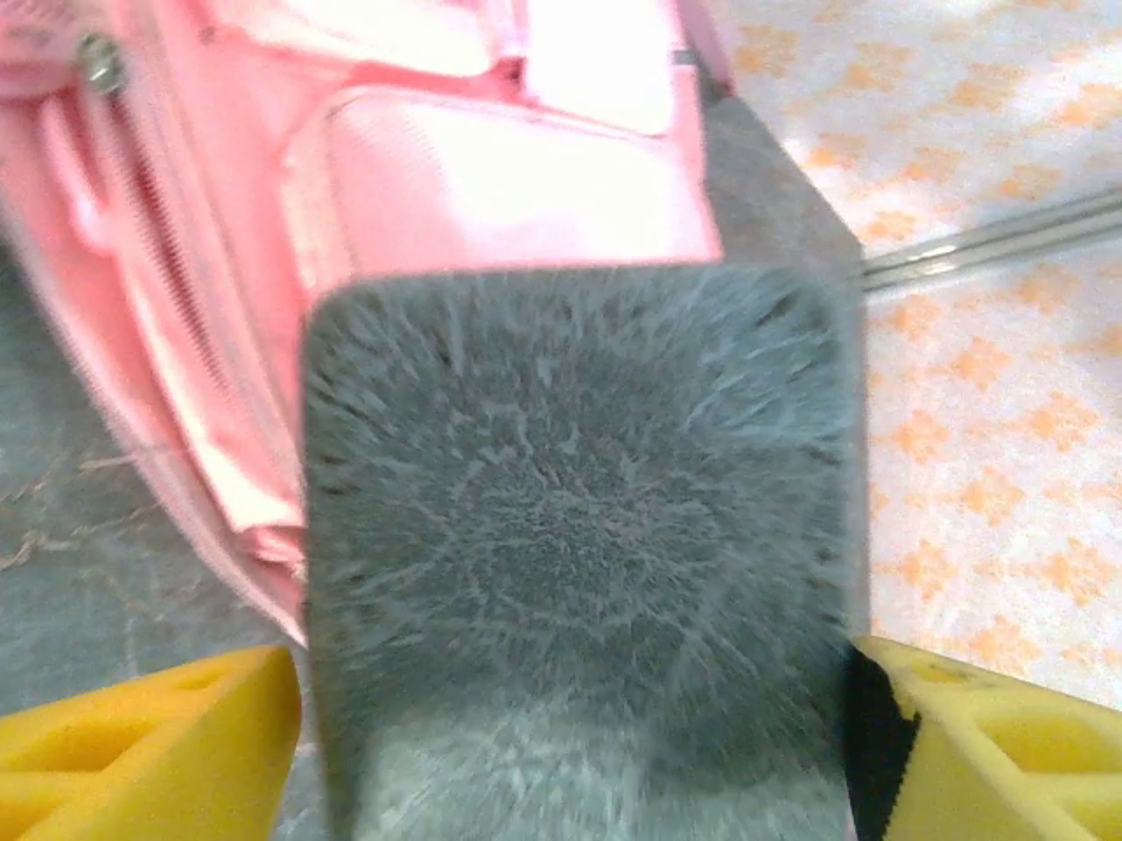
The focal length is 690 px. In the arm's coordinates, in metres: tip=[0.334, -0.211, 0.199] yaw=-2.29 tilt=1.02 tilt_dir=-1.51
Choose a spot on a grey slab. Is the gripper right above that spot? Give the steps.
Grey slab: pixel (577, 559)
Spot straight below the gripper: (561, 677)
Gap right in the image ≈ -0.010 m, after correcting for the viewing angle (in raw pixels, the point is right of the landing spot)
Gap up in the image ≈ 0.016 m
Image right, in the arm's axes = (cos(yaw), sin(yaw)) = (cos(-2.29), sin(-2.29)) = (-0.659, -0.752)
Image up, in the arm's axes = (-sin(yaw), cos(yaw)) = (0.752, -0.659)
Move = gap right × image right + gap up × image up = -0.010 × (-0.659, -0.752) + 0.016 × (0.752, -0.659) = (0.019, -0.003) m
Goal = tip + move = (0.334, -0.211) + (0.019, -0.003) = (0.353, -0.214) m
Distance to move = √(0.019² + (-0.003)²) = 0.019 m
Lined up (within 0.02 m)? 0.019 < 0.02, so yes
